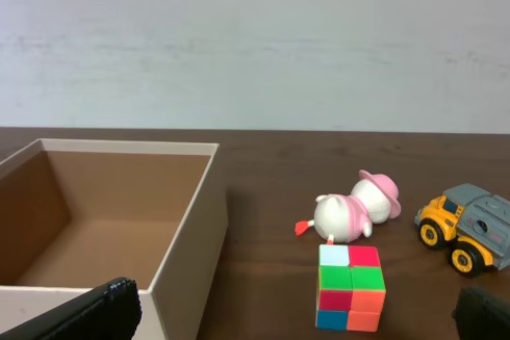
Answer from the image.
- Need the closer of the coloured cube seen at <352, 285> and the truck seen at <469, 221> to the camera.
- The coloured cube
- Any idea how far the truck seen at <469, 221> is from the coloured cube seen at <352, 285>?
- Approximately 14.2 centimeters
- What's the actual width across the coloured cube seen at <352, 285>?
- Approximately 4.9 centimeters
